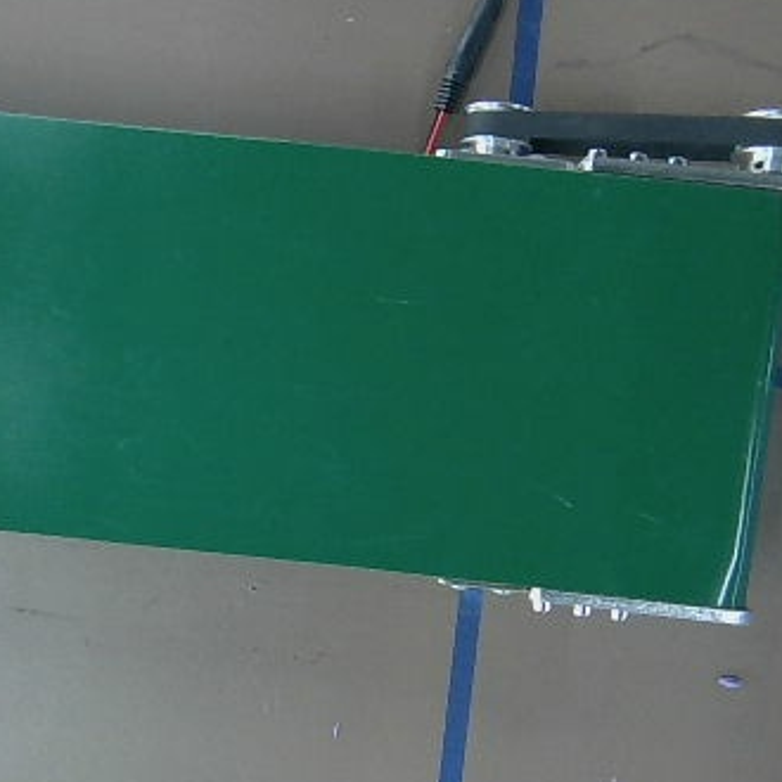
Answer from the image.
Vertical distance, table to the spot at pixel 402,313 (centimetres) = 6.8
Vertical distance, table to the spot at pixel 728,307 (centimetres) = 6.8
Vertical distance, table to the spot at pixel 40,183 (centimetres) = 6.8
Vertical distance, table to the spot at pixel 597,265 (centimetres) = 6.8
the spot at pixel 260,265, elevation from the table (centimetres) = 6.8
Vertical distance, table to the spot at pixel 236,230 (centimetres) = 6.8
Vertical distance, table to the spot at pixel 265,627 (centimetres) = 0.0
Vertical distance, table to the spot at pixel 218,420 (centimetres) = 6.9
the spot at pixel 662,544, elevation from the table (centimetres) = 7.0
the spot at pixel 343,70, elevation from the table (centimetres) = 0.0
